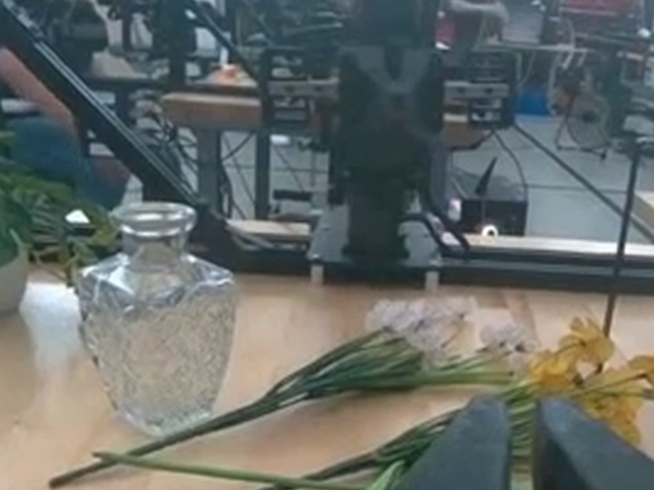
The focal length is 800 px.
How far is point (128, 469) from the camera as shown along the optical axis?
440 mm

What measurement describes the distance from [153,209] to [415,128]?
18.9 cm

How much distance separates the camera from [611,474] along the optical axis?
0.249 feet

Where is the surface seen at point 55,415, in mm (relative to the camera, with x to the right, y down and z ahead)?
(-160, 103, 496)

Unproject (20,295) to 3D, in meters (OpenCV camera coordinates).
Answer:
(-0.233, 0.041, 0.654)

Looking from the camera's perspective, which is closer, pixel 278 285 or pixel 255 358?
pixel 255 358

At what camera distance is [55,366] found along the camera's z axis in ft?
1.837

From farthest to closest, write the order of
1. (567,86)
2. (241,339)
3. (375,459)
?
(567,86)
(241,339)
(375,459)

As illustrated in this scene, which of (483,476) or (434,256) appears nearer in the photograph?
(483,476)

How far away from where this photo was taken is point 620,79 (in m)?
4.652

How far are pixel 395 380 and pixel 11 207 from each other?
30.3 cm

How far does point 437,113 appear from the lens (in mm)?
572

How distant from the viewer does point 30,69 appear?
0.737 metres

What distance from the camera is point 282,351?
0.594 m

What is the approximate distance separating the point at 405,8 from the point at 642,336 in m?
0.328

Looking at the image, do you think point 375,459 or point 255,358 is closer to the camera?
point 375,459

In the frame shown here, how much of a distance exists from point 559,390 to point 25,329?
1.290ft

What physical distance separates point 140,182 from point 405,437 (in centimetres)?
40.9

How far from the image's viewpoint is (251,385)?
540mm

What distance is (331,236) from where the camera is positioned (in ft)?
2.567

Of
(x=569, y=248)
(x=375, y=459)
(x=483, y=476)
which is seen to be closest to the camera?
(x=483, y=476)

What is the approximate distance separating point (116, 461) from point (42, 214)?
0.837 feet

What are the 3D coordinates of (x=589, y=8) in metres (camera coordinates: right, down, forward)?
(1.581, -1.421, 4.685)
